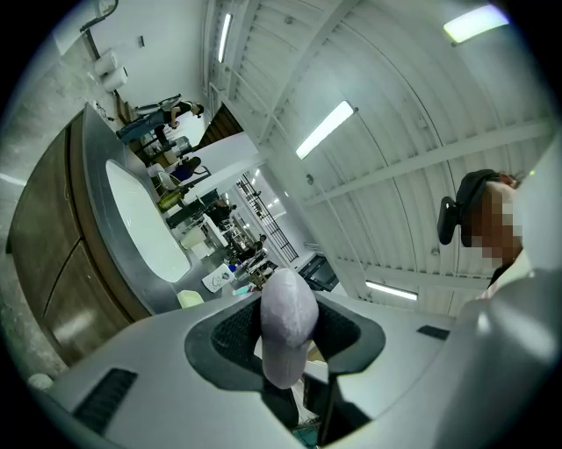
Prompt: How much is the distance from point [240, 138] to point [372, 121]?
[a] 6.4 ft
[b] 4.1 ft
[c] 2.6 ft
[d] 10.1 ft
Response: d

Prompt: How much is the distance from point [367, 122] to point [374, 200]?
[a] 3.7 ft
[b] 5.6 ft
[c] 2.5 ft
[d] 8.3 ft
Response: a

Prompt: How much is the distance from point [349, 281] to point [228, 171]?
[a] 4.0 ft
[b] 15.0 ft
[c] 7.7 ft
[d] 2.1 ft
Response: b

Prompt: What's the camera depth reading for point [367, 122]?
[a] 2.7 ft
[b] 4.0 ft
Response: b

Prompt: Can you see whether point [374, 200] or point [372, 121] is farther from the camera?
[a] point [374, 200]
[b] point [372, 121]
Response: a

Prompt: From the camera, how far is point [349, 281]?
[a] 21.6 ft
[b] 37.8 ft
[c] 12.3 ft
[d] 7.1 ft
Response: c

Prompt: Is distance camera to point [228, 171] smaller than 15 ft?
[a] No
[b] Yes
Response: b

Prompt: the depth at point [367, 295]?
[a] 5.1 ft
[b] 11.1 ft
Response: b

